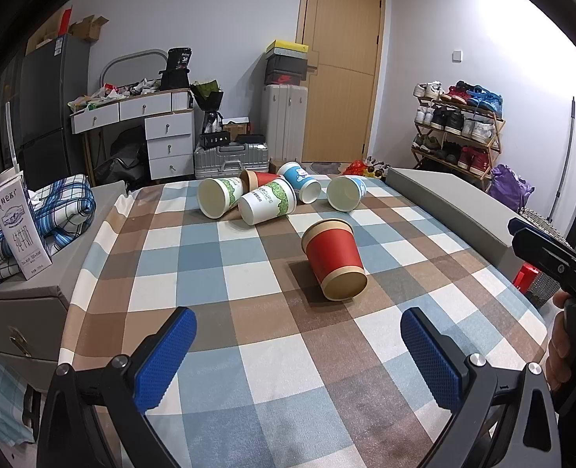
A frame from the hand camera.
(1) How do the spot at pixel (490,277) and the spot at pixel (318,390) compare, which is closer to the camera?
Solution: The spot at pixel (318,390) is nearer.
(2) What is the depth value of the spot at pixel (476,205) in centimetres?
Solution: 48.4 cm, roughly.
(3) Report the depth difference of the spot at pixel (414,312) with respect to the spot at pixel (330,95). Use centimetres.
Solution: Depth difference is -191.3 cm.
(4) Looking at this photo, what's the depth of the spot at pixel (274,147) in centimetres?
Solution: Around 168.4 cm.
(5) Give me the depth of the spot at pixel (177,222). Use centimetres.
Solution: It's roughly 40.2 cm from the lens.
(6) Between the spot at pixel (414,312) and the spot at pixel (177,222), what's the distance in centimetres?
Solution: Straight line: 40.4 cm.
